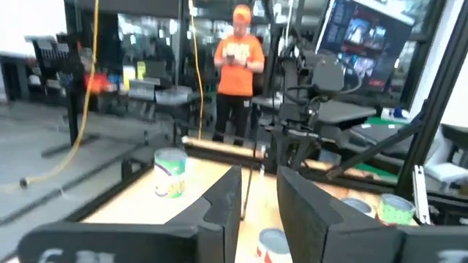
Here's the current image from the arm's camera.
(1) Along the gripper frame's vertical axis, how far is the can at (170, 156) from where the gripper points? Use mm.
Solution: 149 down
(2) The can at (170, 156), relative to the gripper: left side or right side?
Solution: left
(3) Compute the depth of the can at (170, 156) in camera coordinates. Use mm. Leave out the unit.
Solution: 476
